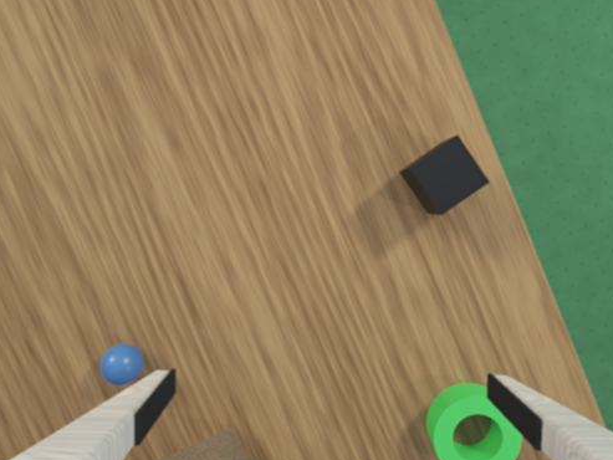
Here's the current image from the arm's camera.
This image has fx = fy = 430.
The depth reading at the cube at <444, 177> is 0.25 m.
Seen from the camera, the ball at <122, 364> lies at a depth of 0.27 m.
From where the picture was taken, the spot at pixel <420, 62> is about 0.28 m away.
